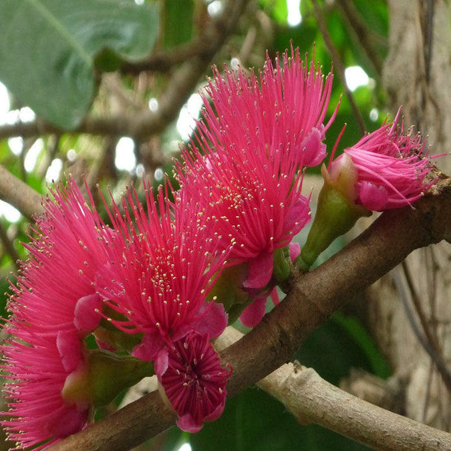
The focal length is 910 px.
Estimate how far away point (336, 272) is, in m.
0.185
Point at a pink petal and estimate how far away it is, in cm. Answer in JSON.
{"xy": [67, 421], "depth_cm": 18.5}
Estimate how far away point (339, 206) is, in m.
0.191
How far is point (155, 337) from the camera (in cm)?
18.3
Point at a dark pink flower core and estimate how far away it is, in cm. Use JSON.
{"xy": [194, 381], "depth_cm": 18.2}
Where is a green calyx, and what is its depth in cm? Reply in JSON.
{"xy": [330, 216], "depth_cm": 19.2}
